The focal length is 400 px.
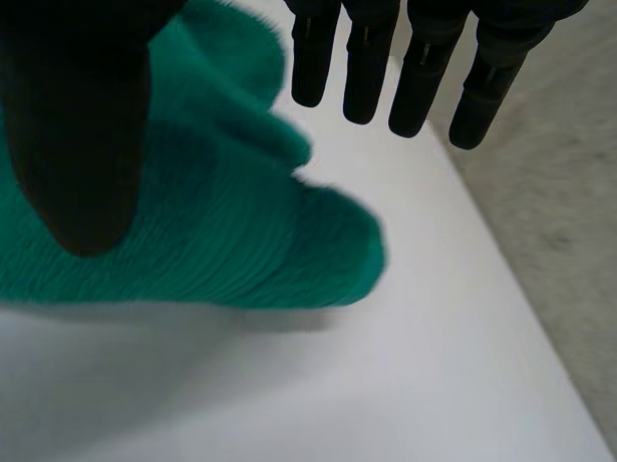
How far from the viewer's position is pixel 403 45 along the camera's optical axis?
0.718 m

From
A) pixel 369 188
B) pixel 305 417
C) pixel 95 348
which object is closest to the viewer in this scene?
pixel 95 348

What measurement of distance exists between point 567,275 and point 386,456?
43.7 cm

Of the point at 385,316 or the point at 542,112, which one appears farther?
the point at 542,112

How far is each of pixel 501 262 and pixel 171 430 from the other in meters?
0.526

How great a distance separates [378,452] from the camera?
22.0 cm

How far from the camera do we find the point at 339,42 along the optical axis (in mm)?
543

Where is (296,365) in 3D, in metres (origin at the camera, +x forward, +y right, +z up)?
(0.211, -0.006, -0.072)

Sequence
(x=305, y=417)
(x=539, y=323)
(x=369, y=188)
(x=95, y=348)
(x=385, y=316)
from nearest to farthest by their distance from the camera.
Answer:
(x=95, y=348)
(x=305, y=417)
(x=385, y=316)
(x=369, y=188)
(x=539, y=323)

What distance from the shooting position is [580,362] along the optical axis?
515 mm

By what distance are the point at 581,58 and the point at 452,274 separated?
0.374 metres

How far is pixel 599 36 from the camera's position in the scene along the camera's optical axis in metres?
0.521

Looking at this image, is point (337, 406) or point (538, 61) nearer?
point (337, 406)

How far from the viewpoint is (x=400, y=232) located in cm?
37.5

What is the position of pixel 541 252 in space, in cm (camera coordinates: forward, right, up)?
(55.4, 32.5, -2.9)

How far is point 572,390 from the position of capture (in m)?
0.506

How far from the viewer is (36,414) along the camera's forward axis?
127 mm

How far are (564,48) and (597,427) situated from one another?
502 millimetres

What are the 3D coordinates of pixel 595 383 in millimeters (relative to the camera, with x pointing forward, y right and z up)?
(504, 364, -193)

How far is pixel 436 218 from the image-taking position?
0.461 m

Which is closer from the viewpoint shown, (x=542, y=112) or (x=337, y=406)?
(x=337, y=406)

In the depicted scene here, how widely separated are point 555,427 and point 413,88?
16.72 inches

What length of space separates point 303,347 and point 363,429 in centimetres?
5.7
